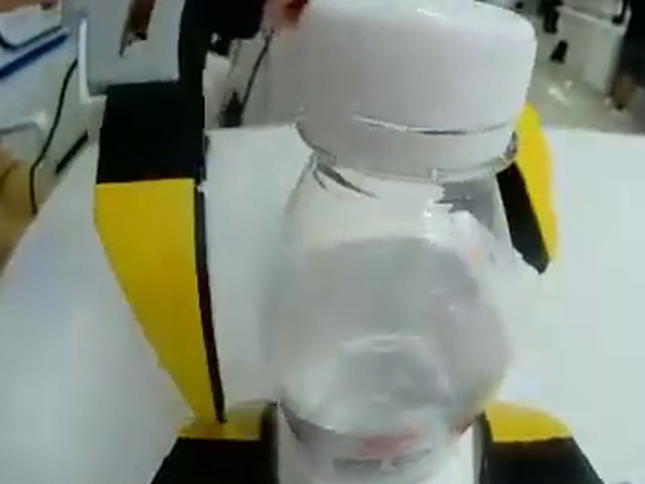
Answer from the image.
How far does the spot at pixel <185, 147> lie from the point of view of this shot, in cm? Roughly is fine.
About 8cm
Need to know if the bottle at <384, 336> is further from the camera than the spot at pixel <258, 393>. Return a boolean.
False
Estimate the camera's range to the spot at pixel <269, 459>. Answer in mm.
About 81mm
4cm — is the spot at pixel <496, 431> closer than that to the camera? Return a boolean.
False
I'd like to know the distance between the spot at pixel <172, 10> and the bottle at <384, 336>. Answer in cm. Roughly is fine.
About 8cm
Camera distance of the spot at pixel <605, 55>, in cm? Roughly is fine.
About 278cm
